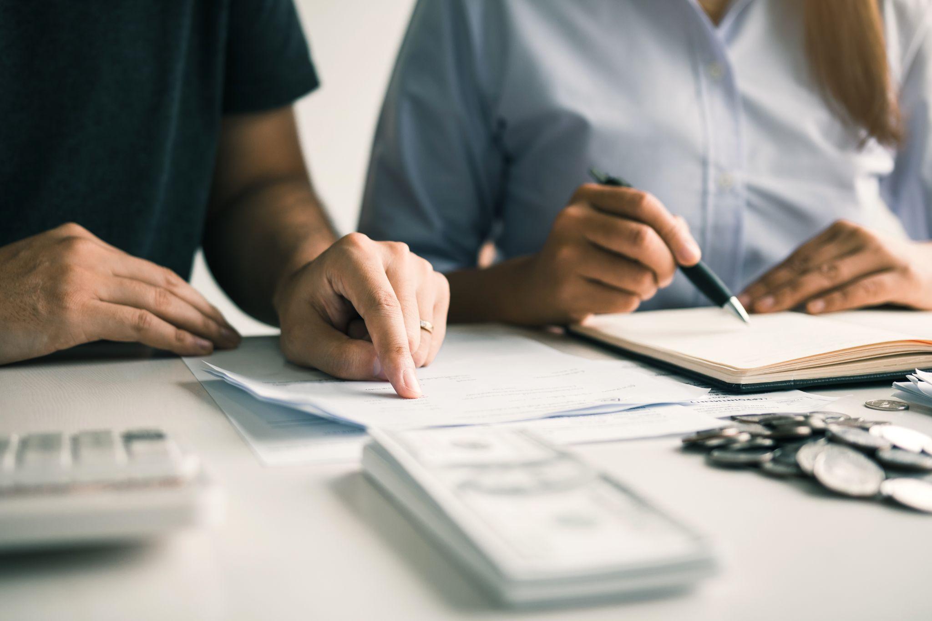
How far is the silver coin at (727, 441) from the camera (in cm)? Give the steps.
Endpoints: (699, 445), (751, 437)
Real span: about 3.1 cm
Apparent span = sqrt((751 - 699)^2 + (445 - 437)^2) = 53 px
Focal length: about 780 px
Depth = focal length * real span / apparent span = 780 * 3.1 / 53 = 45.6 cm
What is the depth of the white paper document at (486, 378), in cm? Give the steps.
Endpoints: (207, 359), (705, 391)
Real span: about 37.2 cm
Apparent span = sqrt((705 - 207)^2 + (391 - 359)^2) = 499 px
Depth = focal length * real span / apparent span = 780 * 37.2 / 499 = 58.1 cm
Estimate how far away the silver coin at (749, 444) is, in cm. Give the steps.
Endpoints: (722, 447), (775, 445)
Real span: about 3.1 cm
Apparent span = sqrt((775 - 722)^2 + (447 - 445)^2) = 53 px
Depth = focal length * real span / apparent span = 780 * 3.1 / 53 = 45.6 cm
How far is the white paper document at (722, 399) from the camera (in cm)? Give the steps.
Endpoints: (613, 360), (836, 399)
Real span: about 16.9 cm
Apparent span = sqrt((836 - 613)^2 + (399 - 360)^2) = 226 px
Depth = focal length * real span / apparent span = 780 * 16.9 / 226 = 58.3 cm
